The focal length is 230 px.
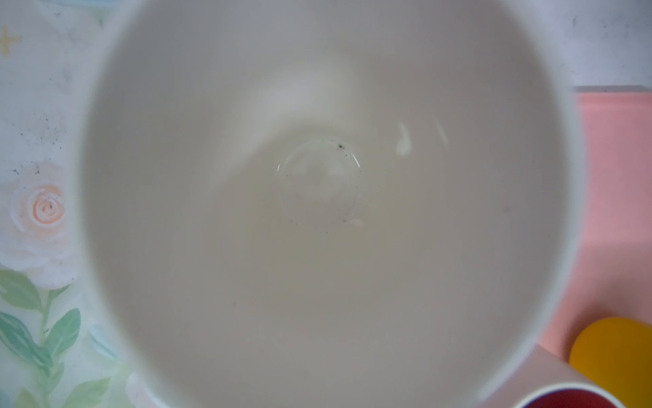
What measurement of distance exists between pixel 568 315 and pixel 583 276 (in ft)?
0.111

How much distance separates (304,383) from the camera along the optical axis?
6.2cm

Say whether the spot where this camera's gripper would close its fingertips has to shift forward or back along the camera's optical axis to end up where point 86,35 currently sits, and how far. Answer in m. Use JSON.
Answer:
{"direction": "forward", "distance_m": 0.096}

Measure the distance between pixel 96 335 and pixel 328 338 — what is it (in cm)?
23.3

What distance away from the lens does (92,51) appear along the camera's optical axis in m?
0.191

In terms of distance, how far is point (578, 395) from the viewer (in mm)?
138

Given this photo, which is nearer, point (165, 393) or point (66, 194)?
point (165, 393)

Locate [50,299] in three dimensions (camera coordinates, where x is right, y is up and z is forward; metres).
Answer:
(-0.226, -0.082, 0.193)

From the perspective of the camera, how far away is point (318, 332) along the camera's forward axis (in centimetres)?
8.2

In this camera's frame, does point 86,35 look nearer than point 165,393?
No

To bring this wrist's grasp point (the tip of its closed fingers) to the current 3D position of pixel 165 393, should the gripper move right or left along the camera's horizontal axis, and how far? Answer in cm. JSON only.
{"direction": "left", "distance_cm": 2.8}

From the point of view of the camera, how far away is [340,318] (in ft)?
0.218

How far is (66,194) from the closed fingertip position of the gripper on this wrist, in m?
0.238

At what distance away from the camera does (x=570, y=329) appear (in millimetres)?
198

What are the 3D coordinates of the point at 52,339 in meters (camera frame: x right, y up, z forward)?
(-0.225, -0.114, 0.194)

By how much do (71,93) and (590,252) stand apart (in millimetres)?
459

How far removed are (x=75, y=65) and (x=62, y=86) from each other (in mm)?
20

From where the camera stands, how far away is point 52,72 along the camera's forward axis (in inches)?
7.49

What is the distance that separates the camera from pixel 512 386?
12.3 centimetres

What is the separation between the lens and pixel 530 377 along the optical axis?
0.404 ft

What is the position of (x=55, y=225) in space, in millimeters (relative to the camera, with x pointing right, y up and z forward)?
(-220, -23, 192)

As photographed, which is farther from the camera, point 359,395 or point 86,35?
point 86,35

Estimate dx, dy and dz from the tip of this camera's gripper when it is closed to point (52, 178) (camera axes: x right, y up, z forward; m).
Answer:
(-0.221, 0.065, 0.098)
